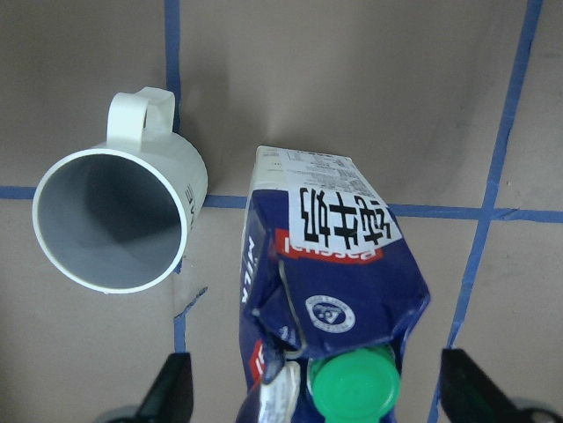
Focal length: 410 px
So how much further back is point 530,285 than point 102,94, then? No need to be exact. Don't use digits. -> sixty-two millimetres
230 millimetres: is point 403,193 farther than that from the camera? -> yep
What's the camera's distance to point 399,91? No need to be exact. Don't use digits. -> two hundred ninety-two millimetres
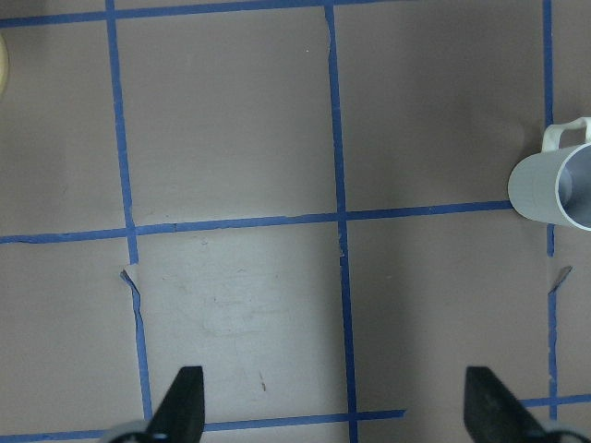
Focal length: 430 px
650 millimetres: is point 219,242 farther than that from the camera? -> nope
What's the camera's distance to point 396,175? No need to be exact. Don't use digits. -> four hundred eighty-five millimetres
